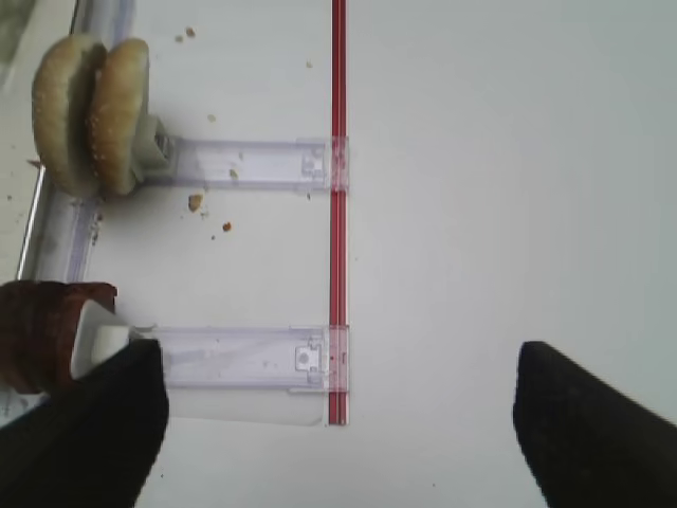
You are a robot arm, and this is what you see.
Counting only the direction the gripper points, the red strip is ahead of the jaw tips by 19cm.
